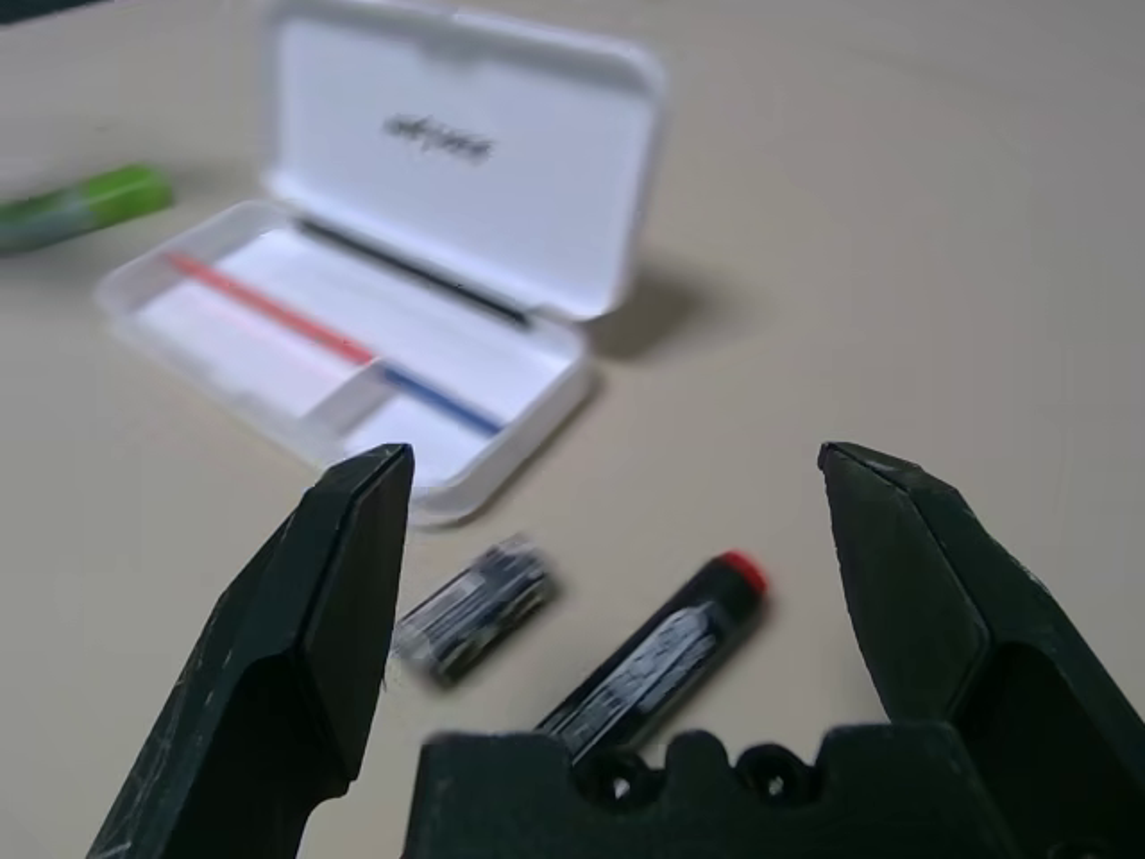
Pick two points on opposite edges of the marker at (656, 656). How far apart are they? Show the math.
Real size ≈ 1.8 cm
Edges: (635, 634), (689, 691)
Size in pixels = √((689 − 635)² + (691 − 634)²) = 79 px
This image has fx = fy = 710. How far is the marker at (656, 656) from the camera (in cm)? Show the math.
Distance = focal length × real size / size in pixels = 710 × 1.8 / 79 = 16.2 cm
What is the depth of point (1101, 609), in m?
0.18
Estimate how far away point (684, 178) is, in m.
0.35
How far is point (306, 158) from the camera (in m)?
0.31
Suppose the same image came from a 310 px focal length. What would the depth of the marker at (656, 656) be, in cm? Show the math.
Distance = focal length × real size / size in pixels = 310 × 1.8 / 79 = 7.1 cm
